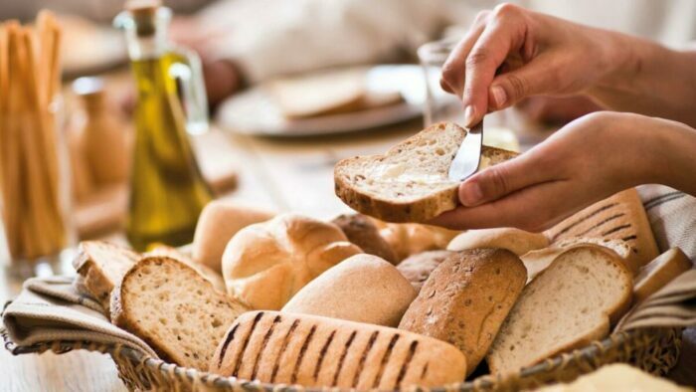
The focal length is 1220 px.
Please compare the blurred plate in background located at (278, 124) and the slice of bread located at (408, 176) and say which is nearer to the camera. The slice of bread.
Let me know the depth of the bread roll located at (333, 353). About 71.5 cm.
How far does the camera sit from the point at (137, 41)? About 105.7 cm.
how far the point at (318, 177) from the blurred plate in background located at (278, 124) About 17.3 cm.
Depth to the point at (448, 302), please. About 74.6 cm.
